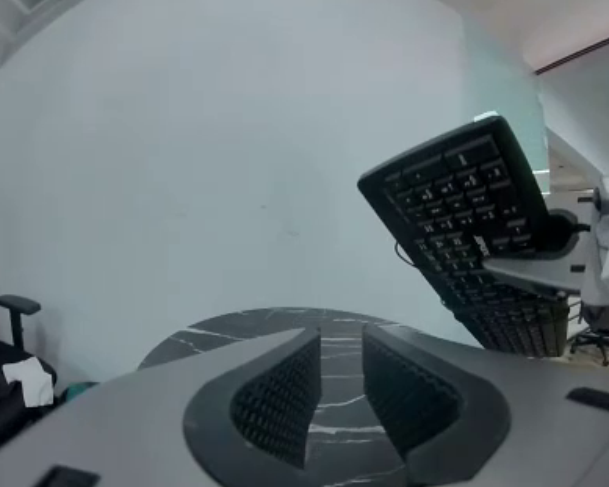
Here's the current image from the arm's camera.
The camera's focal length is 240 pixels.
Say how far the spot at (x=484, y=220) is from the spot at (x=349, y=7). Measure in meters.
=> Around 1.257 meters.
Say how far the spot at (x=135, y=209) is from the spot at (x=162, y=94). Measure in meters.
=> Around 0.426 meters.
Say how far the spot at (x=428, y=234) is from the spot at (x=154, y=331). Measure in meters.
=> Around 0.955 meters.
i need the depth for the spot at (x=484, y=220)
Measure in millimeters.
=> Around 165 millimeters.
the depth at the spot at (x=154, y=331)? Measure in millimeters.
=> Around 801 millimeters.
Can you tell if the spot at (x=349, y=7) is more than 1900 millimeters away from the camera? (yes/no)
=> No.
